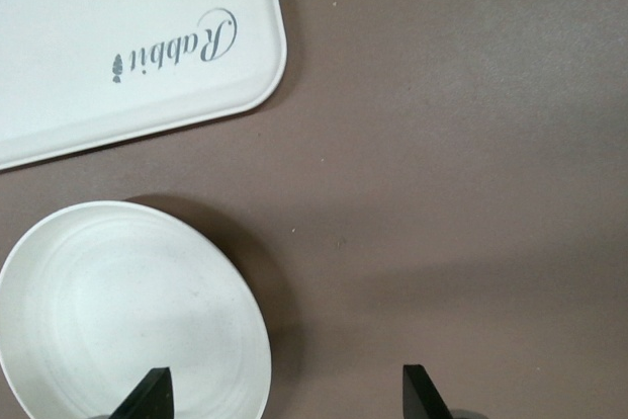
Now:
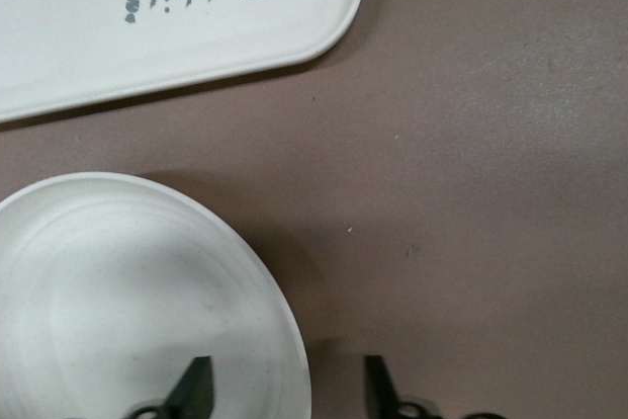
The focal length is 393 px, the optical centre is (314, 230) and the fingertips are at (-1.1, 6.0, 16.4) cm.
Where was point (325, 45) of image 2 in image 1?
[263, 96]
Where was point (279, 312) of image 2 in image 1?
[246, 295]
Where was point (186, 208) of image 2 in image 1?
[170, 223]
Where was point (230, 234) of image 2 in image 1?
[204, 240]
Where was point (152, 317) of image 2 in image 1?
[152, 304]
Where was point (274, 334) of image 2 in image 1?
[244, 310]
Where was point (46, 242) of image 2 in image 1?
[67, 252]
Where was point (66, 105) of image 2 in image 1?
[72, 150]
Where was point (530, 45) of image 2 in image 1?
[412, 89]
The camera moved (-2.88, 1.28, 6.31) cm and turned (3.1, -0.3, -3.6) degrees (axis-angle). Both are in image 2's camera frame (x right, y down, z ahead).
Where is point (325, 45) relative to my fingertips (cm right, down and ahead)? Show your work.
Same point in image 1: (263, 96)
Lens distortion: small
Corrected for the turn = (263, 96) rotated by (-3.1, 0.3, 3.6) degrees = (274, 117)
Parallax in y = 117 - 45 = 72 px
Pixels from centre = 117 - 230 = -113 px
Depth = (focal length × move down - pixels from centre × move ahead) / parallax = (393 × 1.28 - (-113) × 6.31) / 72 = (503.04 - (-713.03)) / 72 = 1216.07 / 72 = 16.9 cm
Right of the camera = (x - centre x) × depth / focal length = (325 - 314) × 16.9 / 393 = 0.5 cm
Down from the camera = (y - centre y) × depth / focal length = (45 - 230) × 16.9 / 393 = -8.0 cm
Offset = (right, down, depth) - fingertips = (0.5, -8.0, 16.9) - (-1.1, 6.0, 16.4) = (1.6, -14.0, 0.5) cm
Between the fingers? no
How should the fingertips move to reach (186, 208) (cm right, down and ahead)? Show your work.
Same point in image 1: (170, 223)
Lens distortion: small
Corrected for the turn = (170, 223) rotated by (-3.1, 0.3, 3.6) degrees = (172, 235)
Parallax in y = 235 - 208 = 27 px
Pixels from centre = 235 - 230 = 5 px
Depth = (focal length × move down - pixels from centre × move ahead) / parallax = (393 × 1.28 - 5 × 6.31) / 27 = (503.04 - 31.55) / 27 = 471.49 / 27 = 17.5 cm
Right of the camera = (x - centre x) × depth / focal length = (186 - 314) × 17.5 / 393 = -5.7 cm
Down from the camera = (y - centre y) × depth / focal length = (208 - 230) × 17.5 / 393 = -1.0 cm
Offset = (right, down, depth) - fingertips = (-5.7, -1.0, 17.5) - (-1.1, 6.0, 16.4) = (-4.6, -7.0, 1.1) cm
Between the fingers? no
